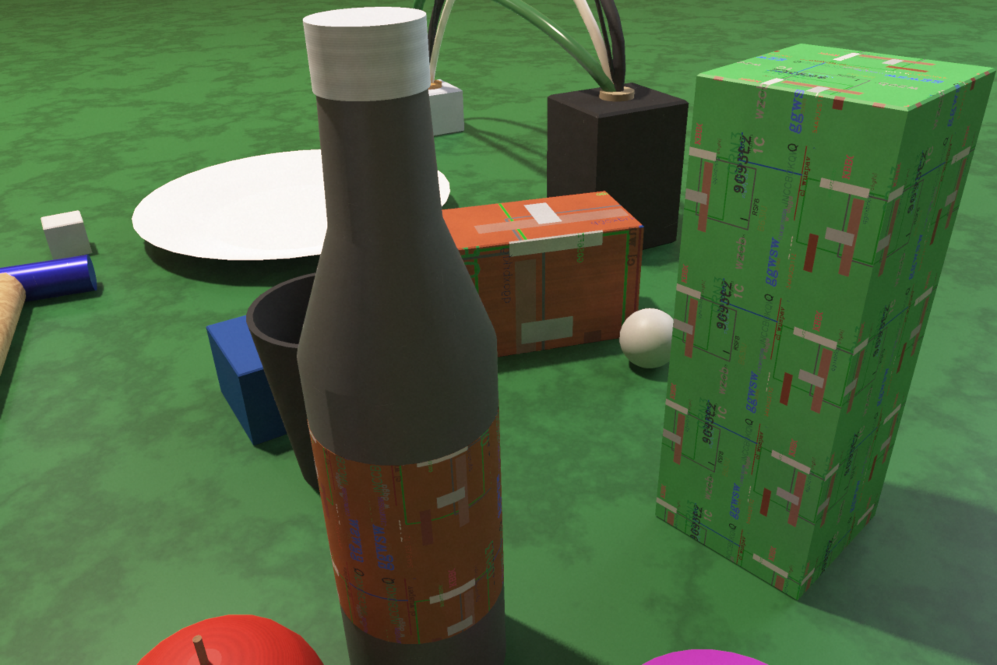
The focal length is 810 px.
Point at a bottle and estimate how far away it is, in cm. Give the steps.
Position in the image: (399, 364)
Opposite edges: (300, 341), (494, 333)
Span in the image = √((494 - 300)² + (341 - 333)²) = 194 px
Real span ≈ 5.6 cm
Distance = focal length · real span / span in the image = 810 · 5.6 / 194 = 23.4 cm
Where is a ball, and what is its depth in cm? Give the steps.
Position in the image: (647, 338)
Opposite edges: (643, 366), (648, 308)
Span in the image = √((648 - 643)² + (366 - 308)²) = 58 px
Real span ≈ 3.4 cm
Distance = focal length · real span / span in the image = 810 · 3.4 / 58 = 47.5 cm
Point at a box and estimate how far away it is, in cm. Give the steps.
Position in the image: (551, 268)
Opposite edges: (540, 198), (557, 347)
Span in the image = √((557 - 540)² + (347 - 198)²) = 150 px
Real span ≈ 9.6 cm
Distance = focal length · real span / span in the image = 810 · 9.6 / 150 = 51.8 cm
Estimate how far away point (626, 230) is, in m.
0.48
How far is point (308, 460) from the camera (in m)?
0.38
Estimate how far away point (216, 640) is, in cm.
24.4
